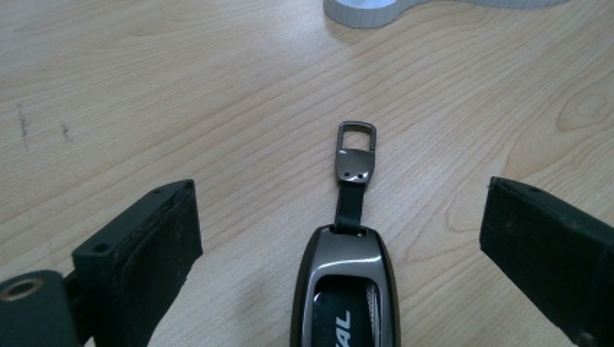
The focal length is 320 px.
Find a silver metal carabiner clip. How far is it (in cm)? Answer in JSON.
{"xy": [355, 161], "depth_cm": 16.2}
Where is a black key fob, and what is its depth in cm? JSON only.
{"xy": [346, 307], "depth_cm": 12.4}
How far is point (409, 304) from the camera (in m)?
0.135
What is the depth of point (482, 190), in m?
0.163
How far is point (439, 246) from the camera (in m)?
0.148
